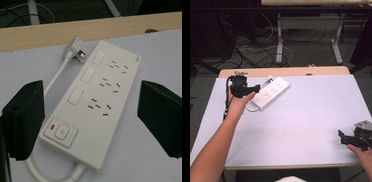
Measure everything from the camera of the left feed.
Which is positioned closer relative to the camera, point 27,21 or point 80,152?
point 80,152

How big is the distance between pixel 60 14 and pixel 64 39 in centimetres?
127.0

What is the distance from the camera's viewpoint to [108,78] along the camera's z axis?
0.887 ft

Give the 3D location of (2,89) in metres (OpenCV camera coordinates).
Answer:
(-0.142, -0.003, 0.253)

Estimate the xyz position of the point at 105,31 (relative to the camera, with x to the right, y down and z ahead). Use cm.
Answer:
(3.4, -14.6, 40.6)

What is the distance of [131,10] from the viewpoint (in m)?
1.64

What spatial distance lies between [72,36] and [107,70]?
0.15 meters

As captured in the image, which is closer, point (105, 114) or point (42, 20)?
point (105, 114)

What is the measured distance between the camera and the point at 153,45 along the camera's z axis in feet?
1.23

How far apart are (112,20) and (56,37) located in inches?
6.50

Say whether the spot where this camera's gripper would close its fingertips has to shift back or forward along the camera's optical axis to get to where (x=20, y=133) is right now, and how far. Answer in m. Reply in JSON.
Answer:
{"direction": "back", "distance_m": 0.043}

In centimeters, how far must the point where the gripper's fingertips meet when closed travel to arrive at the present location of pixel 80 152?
11.1

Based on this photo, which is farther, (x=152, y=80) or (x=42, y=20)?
(x=42, y=20)

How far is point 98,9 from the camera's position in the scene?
1619 mm

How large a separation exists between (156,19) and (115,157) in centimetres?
40.9

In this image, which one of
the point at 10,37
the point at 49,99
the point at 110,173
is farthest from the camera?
the point at 10,37

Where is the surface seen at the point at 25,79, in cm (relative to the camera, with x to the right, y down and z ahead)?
(-11.1, -1.9, 27.0)

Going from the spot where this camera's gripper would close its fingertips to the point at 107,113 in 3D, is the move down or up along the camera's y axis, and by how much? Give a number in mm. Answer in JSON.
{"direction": "down", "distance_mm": 25}

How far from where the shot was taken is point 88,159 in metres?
0.20

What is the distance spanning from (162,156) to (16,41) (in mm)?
345

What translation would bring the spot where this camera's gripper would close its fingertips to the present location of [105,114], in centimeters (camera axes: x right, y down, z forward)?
(1.8, 2.6, 12.1)

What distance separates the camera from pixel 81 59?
31.7 centimetres

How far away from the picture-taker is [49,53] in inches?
12.30

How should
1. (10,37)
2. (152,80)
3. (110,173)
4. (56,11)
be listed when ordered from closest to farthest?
(110,173) < (152,80) < (10,37) < (56,11)

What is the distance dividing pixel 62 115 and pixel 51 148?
1.75 inches

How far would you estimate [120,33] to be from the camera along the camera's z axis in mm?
411

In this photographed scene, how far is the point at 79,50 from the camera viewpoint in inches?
12.03
